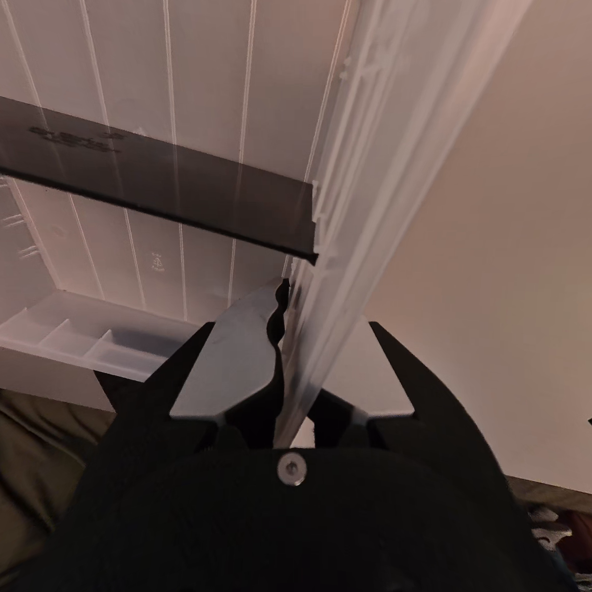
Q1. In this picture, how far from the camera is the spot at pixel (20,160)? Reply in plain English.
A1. 0.083 m or so.

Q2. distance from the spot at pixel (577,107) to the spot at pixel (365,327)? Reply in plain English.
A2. They're about 0.125 m apart.

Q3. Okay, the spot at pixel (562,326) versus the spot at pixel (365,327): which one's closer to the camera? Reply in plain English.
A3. It looks like the spot at pixel (365,327) is nearer.

